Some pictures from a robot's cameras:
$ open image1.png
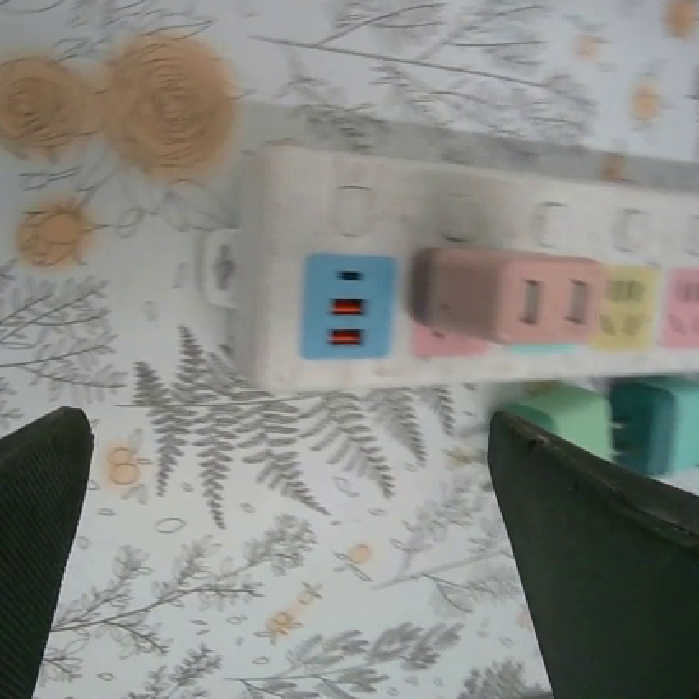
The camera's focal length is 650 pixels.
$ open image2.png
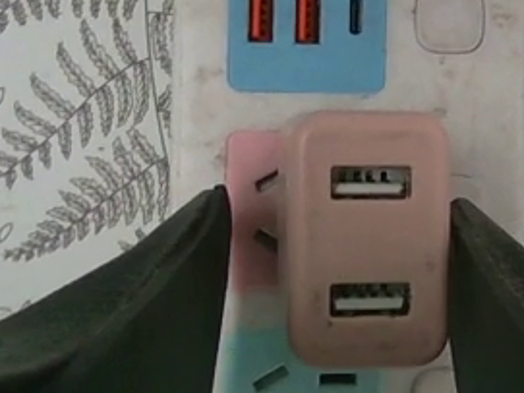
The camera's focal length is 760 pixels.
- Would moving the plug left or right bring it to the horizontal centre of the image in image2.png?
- left
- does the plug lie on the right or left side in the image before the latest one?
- right
